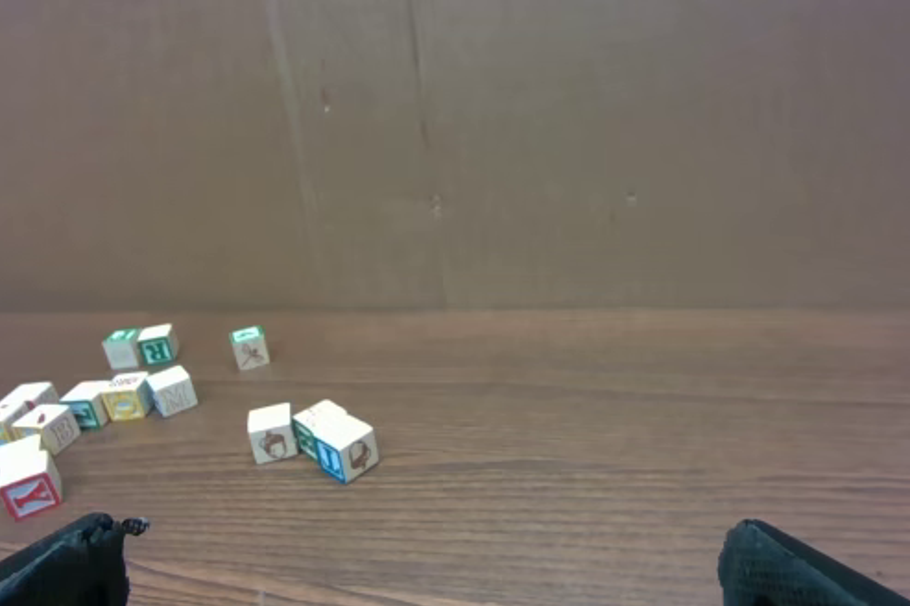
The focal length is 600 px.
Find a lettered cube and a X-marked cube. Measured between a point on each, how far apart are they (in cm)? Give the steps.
Lettered cube: at (130, 390), depth: about 50.3 cm
X-marked cube: at (47, 422), depth: about 47.1 cm
Gap across the image: about 5.4 cm
Depth gap = 50.3 - 47.1 = 3.2 cm
Distance = sqrt(gap across the image^2 + depth gap^2) = sqrt(5.4^2 + 3.2^2) = 6.3 cm
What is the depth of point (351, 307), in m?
0.692
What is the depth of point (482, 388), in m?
0.497
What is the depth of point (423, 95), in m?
0.570
